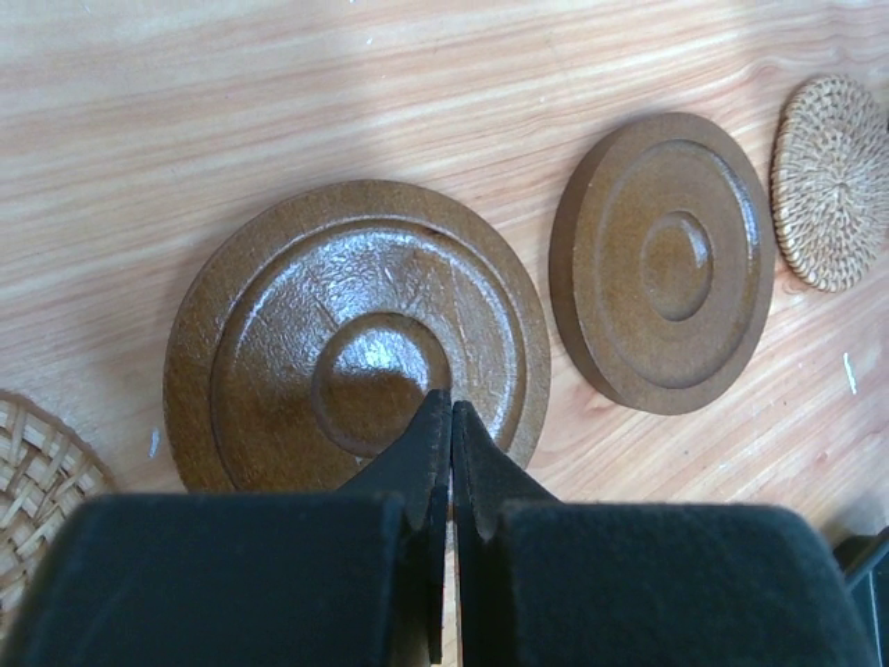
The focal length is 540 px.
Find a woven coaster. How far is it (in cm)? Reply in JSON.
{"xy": [831, 149], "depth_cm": 24.7}
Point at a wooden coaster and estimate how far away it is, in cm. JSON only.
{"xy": [366, 295], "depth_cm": 14.4}
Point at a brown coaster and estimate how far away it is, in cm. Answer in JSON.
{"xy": [661, 249], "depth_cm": 19.7}
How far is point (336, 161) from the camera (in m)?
0.145
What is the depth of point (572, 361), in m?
0.190
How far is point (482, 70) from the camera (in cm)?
16.4
